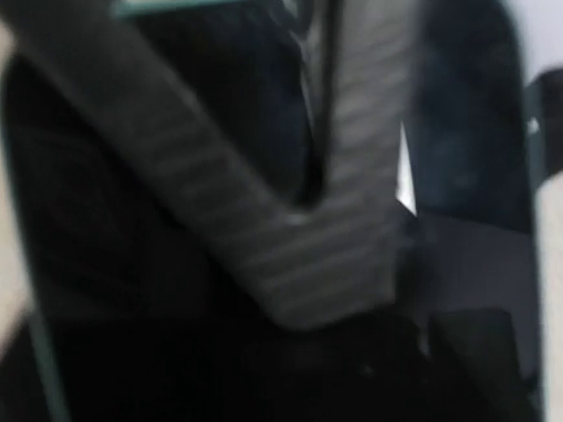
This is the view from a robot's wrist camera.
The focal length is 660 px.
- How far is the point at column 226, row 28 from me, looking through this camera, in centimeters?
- Roughly 8.0 cm.
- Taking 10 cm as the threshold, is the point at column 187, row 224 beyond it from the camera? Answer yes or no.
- No.
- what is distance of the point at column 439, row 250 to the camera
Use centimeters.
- Around 8.8 cm.
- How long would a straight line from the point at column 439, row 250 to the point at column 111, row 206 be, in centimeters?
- About 4.3 cm, straight-line.
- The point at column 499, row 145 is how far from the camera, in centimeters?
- 8.7 cm or so.
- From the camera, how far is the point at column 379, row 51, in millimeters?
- The depth is 71 mm.
